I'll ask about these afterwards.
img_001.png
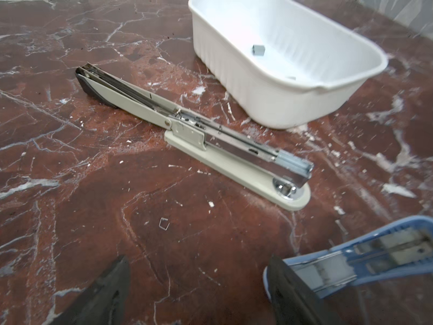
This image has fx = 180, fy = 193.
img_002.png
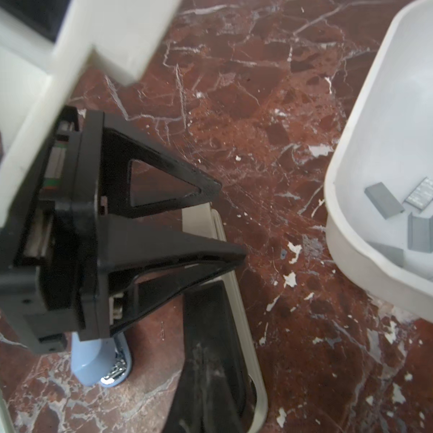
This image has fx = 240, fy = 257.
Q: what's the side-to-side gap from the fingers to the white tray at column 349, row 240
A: right by 7.9 cm
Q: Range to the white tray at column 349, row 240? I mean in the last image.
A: 12.5 cm
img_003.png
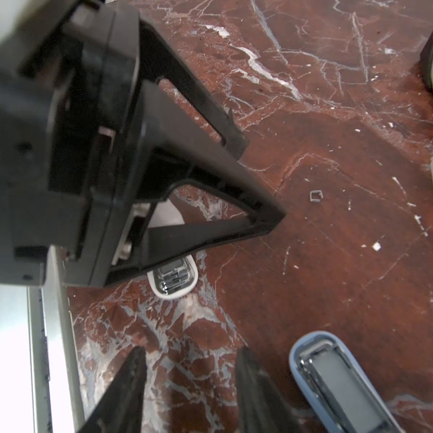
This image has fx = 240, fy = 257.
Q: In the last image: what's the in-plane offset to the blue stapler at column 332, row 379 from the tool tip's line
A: right by 6.3 cm; down by 1.6 cm
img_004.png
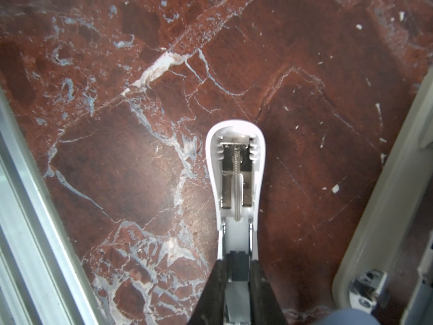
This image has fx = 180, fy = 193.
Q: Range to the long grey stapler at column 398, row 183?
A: 10.6 cm
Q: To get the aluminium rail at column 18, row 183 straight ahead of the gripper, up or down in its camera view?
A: up
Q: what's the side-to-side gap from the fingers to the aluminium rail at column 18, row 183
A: left by 16.0 cm
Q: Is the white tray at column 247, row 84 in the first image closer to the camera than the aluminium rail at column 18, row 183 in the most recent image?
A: no
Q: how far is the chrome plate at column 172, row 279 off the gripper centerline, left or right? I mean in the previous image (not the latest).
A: left by 0.7 cm
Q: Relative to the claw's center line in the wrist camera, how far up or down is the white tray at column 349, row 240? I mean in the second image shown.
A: up by 2.2 cm
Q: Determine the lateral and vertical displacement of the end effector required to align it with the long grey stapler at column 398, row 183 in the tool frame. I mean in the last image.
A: right by 9.6 cm; up by 3.0 cm
